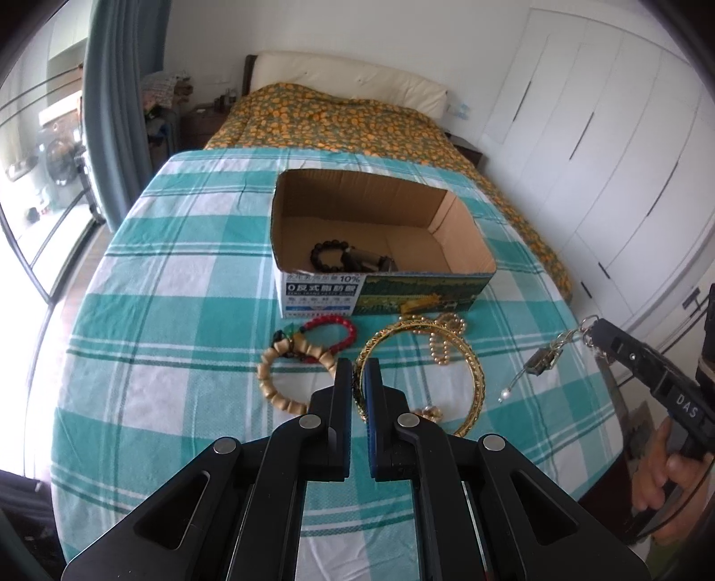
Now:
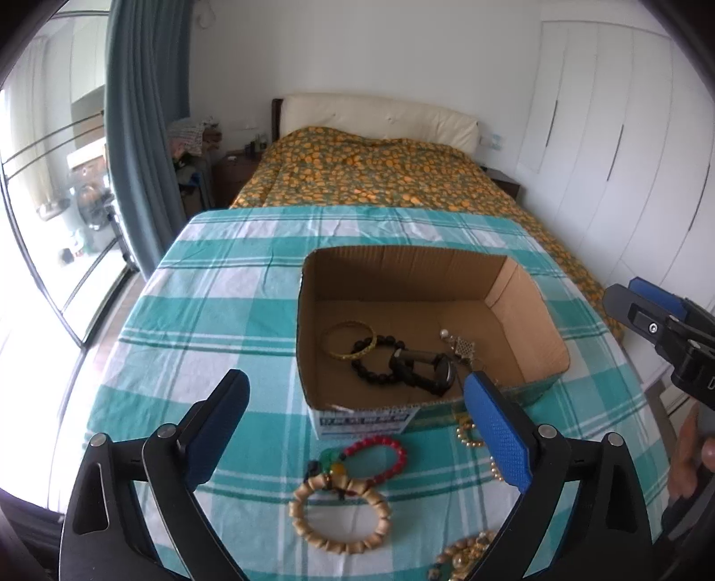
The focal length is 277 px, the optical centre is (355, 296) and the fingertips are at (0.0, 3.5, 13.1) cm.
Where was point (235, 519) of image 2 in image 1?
[209, 390]
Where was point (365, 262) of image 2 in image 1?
[326, 183]
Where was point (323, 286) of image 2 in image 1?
[290, 202]
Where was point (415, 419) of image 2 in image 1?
[363, 295]
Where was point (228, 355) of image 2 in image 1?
[207, 256]
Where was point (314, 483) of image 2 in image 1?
[279, 346]
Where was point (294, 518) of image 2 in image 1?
[261, 379]
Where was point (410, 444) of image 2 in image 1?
[359, 325]
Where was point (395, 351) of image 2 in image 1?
[347, 248]
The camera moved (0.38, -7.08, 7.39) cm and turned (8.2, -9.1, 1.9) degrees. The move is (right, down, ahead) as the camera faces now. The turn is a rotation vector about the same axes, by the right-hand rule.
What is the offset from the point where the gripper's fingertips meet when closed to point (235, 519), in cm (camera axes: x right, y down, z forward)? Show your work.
Match in image 1: (209, 390)
Lens distortion: too large to triangulate
Estimated depth ~ 17.5 cm
Right of the camera ~ -11.1 cm
Down from the camera ~ 20.8 cm
From the fingertips = (right, down, depth) - fingertips = (-11.1, 20.8, 17.5) - (0.0, 3.5, 13.1) = (-11.1, 17.3, 4.4) cm
Between the fingers? no
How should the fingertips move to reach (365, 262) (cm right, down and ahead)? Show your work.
Match in image 1: (326, 183)
Lens distortion: too large to triangulate
Estimated depth ~ 34.8 cm
Right of the camera = (x - centre x) * depth / focal length = (365 - 355) * 34.8 / 277 = 1.3 cm
Down from the camera = (y - centre y) * depth / focal length = (262 - 296) * 34.8 / 277 = -4.3 cm
From the fingertips = (right, down, depth) - fingertips = (1.3, -4.3, 34.8) - (0.0, 3.5, 13.1) = (1.3, -7.8, 21.7) cm
Between the fingers? no
